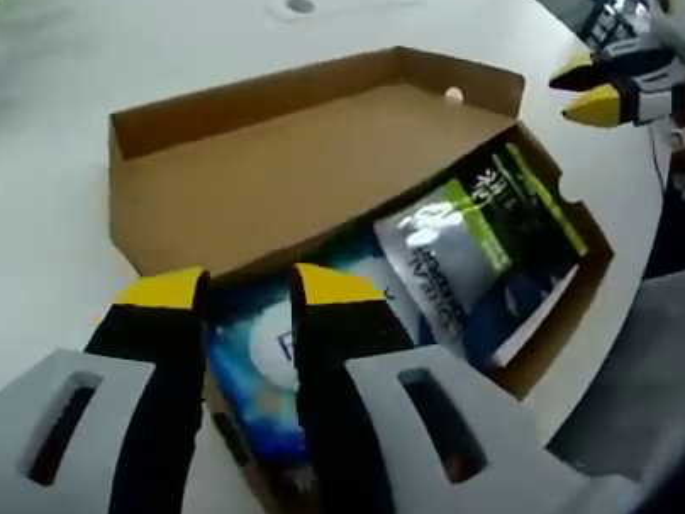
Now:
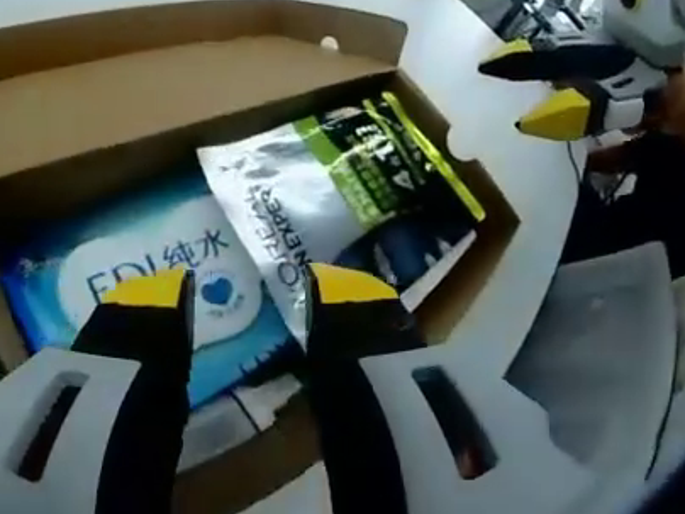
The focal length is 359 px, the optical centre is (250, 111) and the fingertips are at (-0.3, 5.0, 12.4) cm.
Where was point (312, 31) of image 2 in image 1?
[435, 80]
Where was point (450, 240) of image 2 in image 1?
[559, 275]
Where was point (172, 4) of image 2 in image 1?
[303, 67]
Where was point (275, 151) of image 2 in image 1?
[430, 215]
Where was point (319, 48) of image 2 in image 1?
[444, 98]
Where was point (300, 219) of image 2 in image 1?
[452, 273]
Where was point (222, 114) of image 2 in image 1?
[395, 193]
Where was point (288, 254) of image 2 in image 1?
[444, 302]
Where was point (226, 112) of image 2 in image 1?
[398, 191]
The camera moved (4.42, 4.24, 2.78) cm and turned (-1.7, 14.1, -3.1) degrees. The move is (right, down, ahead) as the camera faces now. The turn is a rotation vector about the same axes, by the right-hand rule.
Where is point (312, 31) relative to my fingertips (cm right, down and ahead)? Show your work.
Match in image 1: (435, 80)
Lens distortion: large, but it mostly cancels out here
Without the rotation = (435, 80) rotated by (1.7, -14.1, 3.1) degrees = (336, 79)
Parallax in y = 79 - 31 = 48 px
Pixels from centre = 79 - 111 = -32 px
Depth = (focal length * move down - pixels from centre * move ahead) / parallax = (359 * 4.24 - (-32) * 2.78) / 48 = (1522.16 - (-88.96)) / 48 = 1611.12 / 48 = 33.6 cm
Right of the camera ~ 6.0 cm
Down from the camera ~ -7.7 cm
Offset = (right, down, depth) - fingertips = (6.0, -7.7, 33.6) - (-0.3, 5.0, 12.4) = (6.3, -12.7, 21.2) cm
Would the fingertips close on that exact spot? no
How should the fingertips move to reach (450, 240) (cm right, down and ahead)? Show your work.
Match in image 1: (559, 275)
Lens distortion: too large to triangulate
Estimated depth ~ 18.8 cm
Right of the camera ~ 12.5 cm
Down from the camera ~ 8.0 cm
Offset = (right, down, depth) - fingertips = (12.5, 8.0, 18.8) - (-0.3, 5.0, 12.4) = (12.8, 3.0, 6.4) cm
Would the fingertips close on that exact spot? no
